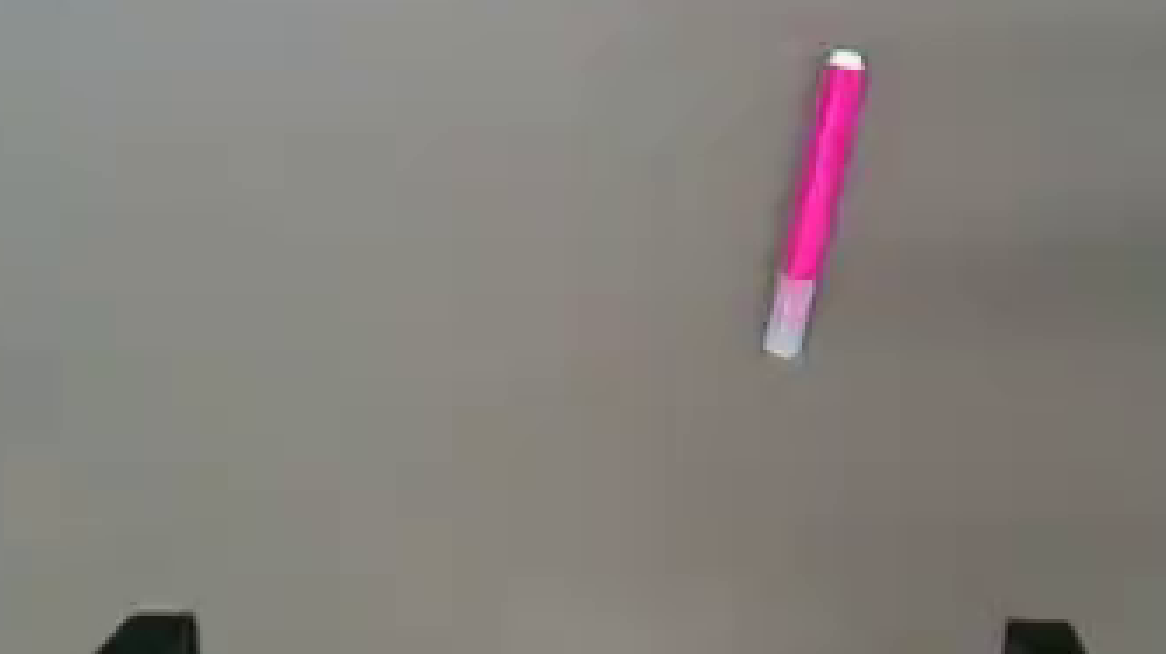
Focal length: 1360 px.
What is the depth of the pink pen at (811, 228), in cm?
57.7
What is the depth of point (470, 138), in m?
0.58
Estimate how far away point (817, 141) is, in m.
0.56
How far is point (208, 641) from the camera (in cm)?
62.7
